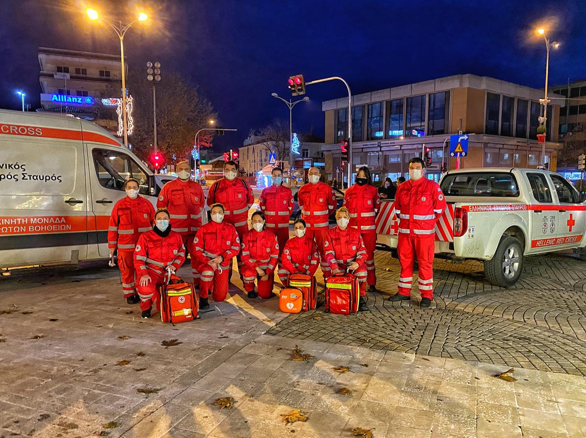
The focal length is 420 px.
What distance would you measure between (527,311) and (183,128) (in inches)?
1210

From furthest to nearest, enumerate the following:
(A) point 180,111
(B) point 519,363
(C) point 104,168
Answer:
(A) point 180,111
(C) point 104,168
(B) point 519,363

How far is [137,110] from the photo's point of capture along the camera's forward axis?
31888mm

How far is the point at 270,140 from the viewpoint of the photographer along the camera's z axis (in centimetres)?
6459

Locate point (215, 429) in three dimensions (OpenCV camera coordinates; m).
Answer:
(-0.55, 1.50, 3.02)

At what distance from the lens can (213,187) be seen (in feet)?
22.6

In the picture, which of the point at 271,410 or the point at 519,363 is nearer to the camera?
the point at 271,410

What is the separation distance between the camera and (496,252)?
662 centimetres

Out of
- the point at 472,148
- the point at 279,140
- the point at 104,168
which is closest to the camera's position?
the point at 104,168

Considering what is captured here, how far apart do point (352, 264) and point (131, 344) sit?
115 inches

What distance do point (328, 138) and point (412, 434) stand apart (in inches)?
2171

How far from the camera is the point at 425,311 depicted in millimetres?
5785

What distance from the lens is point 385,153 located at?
49.1 meters

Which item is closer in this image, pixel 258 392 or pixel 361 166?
pixel 258 392

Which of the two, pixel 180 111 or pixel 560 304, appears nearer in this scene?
pixel 560 304

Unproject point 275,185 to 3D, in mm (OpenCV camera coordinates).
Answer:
(-286, -556, 7113)

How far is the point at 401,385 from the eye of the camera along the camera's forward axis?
3636 mm

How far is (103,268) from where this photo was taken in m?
8.64

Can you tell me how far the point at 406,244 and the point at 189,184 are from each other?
3.44 m

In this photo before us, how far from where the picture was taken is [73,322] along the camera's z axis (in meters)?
5.36

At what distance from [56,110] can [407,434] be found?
6724 centimetres

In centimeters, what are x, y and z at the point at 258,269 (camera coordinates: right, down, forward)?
(-51, 73, 619)

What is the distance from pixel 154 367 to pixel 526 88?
51312mm
